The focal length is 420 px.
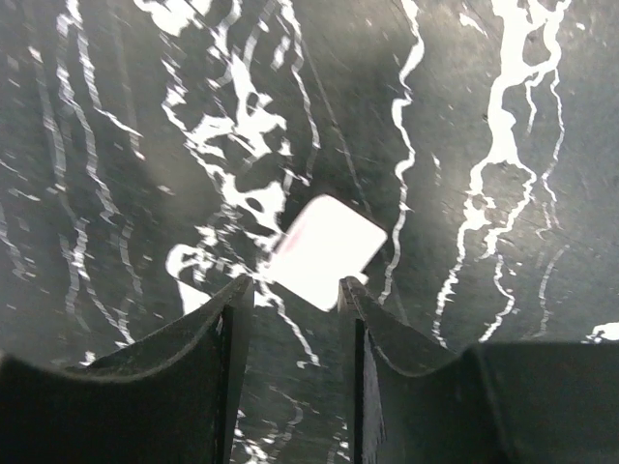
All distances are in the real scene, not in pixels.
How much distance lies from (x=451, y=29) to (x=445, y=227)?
2.98 inches

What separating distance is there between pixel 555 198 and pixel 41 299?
260 mm

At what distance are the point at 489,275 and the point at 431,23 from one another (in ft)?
0.341

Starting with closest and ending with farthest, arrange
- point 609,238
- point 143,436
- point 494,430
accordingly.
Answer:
point 494,430, point 143,436, point 609,238

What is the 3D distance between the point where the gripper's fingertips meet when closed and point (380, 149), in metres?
0.066

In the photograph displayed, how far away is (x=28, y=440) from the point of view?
0.038m

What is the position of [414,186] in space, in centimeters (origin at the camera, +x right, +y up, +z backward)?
(4.3, 1.9, -17.2)

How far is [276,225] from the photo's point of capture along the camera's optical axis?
189 mm

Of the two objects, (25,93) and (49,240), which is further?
(49,240)

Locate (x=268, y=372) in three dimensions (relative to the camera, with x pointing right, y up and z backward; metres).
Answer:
(-0.022, -0.075, -0.222)

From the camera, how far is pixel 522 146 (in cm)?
15.8

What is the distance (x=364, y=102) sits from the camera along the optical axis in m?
0.163

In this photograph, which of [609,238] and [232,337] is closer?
[232,337]

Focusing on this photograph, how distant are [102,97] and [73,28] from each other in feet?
0.092

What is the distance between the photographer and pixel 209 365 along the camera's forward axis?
8.9cm

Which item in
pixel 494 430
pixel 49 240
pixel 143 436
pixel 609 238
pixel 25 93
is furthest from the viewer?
pixel 49 240

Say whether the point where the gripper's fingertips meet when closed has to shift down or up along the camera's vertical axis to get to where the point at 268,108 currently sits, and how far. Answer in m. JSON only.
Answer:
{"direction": "up", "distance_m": 0.069}

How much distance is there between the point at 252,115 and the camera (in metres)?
0.173

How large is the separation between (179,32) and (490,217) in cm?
14.5

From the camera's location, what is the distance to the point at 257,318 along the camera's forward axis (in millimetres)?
210

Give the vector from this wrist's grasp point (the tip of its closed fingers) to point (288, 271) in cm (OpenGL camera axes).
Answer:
(-0.4, 0.1, -4.5)

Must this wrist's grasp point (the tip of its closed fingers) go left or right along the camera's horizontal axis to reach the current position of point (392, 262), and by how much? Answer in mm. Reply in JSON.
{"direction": "right", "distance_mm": 43}

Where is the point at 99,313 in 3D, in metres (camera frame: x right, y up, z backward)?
(-0.114, -0.045, -0.228)

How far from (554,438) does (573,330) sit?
7.27 inches

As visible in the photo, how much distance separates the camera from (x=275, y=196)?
18.4 centimetres

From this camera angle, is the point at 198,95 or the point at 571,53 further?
the point at 198,95

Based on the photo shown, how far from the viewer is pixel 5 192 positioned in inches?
8.26
